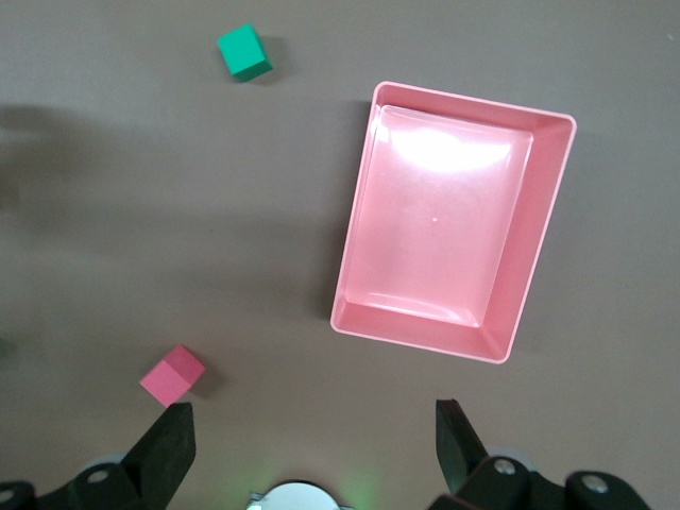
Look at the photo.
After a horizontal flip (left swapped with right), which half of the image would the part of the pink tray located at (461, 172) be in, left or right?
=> left
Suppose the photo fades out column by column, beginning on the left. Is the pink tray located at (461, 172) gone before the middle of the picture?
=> no
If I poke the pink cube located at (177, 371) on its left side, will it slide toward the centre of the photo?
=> yes
